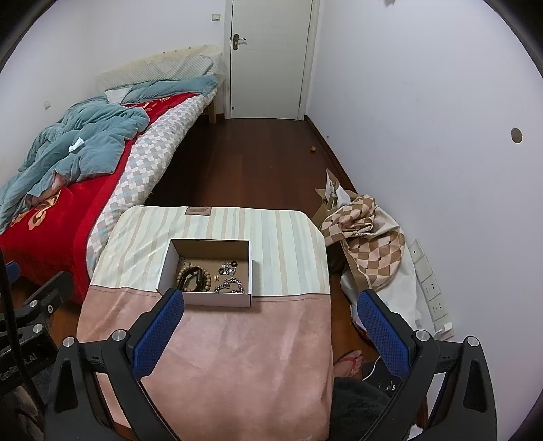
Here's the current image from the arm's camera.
Tell me the distance from the viewpoint to the surface at [157, 230]. Use centimeters.
Looks like 51.3 cm.
So is the surface at [184, 73] further from the camera than 67 cm, would you say?
Yes.
If I'm looking through this camera, how far away is the surface at [328, 330] in centimeters?
Somewhere near 38.6 cm.
